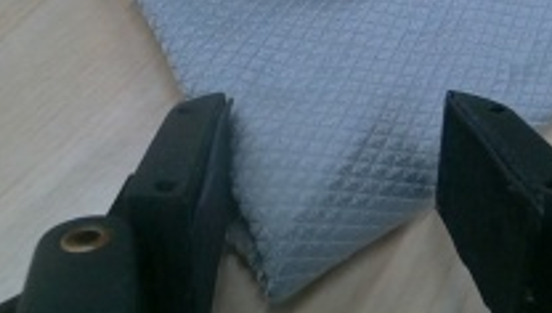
What's the z-distance of the cloth near (436, 35) from the camera? Around 118 mm
For this image, determine the depth of the spot at pixel (240, 309). Around 107 mm
how far apart the cloth near (436, 35) and the spot at pixel (163, 189) Around 72 mm
If I drew a straight line from the spot at pixel (19, 30) to the spot at pixel (240, 309), how long would it be? Around 75 mm
Identify whichever of the spot at pixel (311, 22) and the spot at pixel (479, 173) lies farther from the camera. The spot at pixel (311, 22)
what is the distance from camera to the spot at pixel (19, 30) minus the distance to the spot at pixel (232, 171) Around 27 mm
